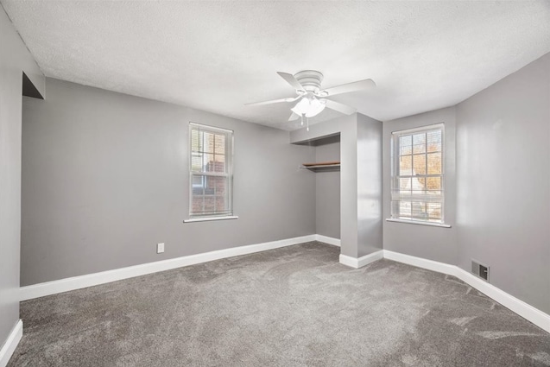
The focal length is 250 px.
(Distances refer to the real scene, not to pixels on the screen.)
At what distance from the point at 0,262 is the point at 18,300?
581mm

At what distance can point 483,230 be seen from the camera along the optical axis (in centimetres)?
305

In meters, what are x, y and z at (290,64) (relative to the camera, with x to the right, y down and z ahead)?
(0.15, -1.16, 2.40)

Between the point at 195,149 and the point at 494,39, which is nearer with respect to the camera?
the point at 494,39

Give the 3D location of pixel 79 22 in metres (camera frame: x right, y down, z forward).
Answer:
(-1.49, -1.23, 1.87)

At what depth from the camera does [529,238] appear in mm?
2413

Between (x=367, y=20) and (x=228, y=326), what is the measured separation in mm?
2741

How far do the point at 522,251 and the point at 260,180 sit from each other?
146 inches

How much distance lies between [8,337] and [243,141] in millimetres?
3604

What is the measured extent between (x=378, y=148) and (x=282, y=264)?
2.61 meters

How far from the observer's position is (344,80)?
9.00 ft

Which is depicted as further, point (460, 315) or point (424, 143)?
point (424, 143)

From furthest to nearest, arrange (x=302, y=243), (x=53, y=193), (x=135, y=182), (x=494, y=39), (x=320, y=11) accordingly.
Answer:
(x=302, y=243) > (x=135, y=182) > (x=53, y=193) > (x=494, y=39) > (x=320, y=11)

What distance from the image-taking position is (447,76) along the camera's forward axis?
267 cm

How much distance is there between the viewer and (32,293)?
2.70 meters

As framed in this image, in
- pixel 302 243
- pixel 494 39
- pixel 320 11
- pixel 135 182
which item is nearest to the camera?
pixel 320 11

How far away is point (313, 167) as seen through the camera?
5.56 m

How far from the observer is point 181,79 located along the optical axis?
282 cm

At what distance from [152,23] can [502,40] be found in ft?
9.18

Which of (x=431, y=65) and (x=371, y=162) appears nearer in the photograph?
(x=431, y=65)

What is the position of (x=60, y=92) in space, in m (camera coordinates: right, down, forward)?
(-2.53, -1.07, 2.90)

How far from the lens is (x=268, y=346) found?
6.41ft

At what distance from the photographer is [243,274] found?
3534 mm
